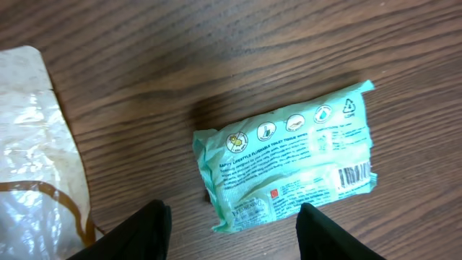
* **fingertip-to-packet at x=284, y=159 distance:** 6.1 centimeters
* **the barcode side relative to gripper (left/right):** right
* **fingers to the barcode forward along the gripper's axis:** 5.7 centimeters
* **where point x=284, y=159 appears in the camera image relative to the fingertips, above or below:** above
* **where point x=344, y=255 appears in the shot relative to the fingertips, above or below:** below
